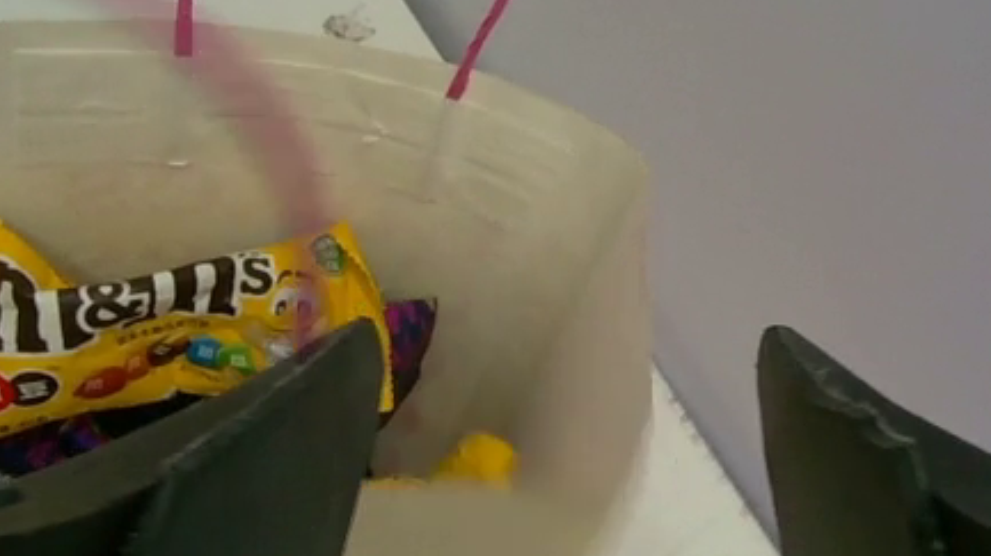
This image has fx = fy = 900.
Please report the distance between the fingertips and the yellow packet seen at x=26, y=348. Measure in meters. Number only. 0.181
